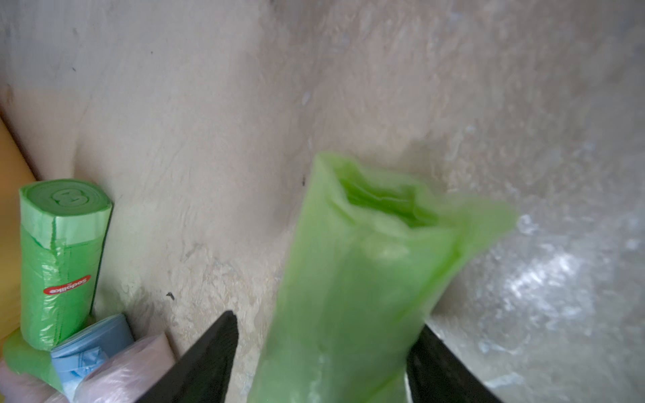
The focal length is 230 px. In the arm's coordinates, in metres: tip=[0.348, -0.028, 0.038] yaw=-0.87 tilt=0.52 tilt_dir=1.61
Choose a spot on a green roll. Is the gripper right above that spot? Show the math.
Green roll: pixel (66, 207)
Spot straight below the gripper: (338, 299)
Offset right in the picture ≈ -0.196 m
Offset up in the picture ≈ 0.033 m
Picture right, in the arm's axes = (cos(yaw), sin(yaw)) = (cos(-0.87), sin(-0.87)) = (0.645, -0.764)
Picture up, in the arm's axes = (-sin(yaw), cos(yaw)) = (0.764, 0.645)
Move = offset right · picture right + offset up · picture up = -0.196 · (0.645, -0.764) + 0.033 · (0.764, 0.645) = (-0.101, 0.171) m
New position = tip + move = (0.348, -0.028) + (-0.101, 0.171) = (0.247, 0.143) m
Length of the move = √((-0.101)² + 0.171²) = 0.199 m
Lined up (within 0.02 m)? 0.199 ≥ 0.02, so no
